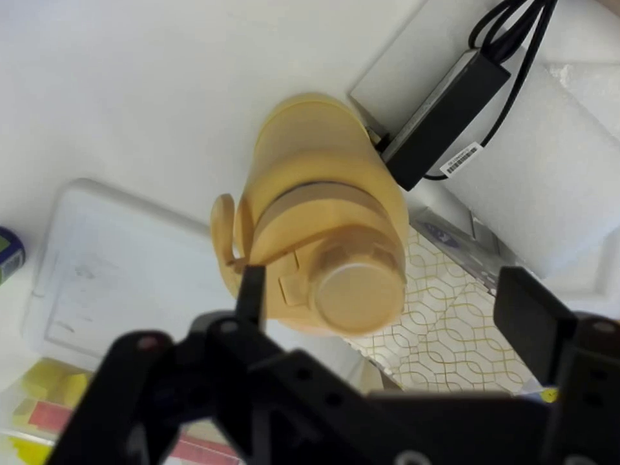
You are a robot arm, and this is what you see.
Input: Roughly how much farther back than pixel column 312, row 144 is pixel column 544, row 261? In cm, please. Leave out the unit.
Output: 18.0
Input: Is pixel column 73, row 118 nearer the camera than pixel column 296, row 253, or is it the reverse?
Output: pixel column 296, row 253
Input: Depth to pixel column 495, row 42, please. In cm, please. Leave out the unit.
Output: 35.7
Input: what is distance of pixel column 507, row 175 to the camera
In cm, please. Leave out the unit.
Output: 40.6
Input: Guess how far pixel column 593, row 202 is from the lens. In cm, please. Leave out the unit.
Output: 39.3
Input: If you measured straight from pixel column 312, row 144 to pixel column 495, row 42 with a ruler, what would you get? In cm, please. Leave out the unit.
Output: 20.3
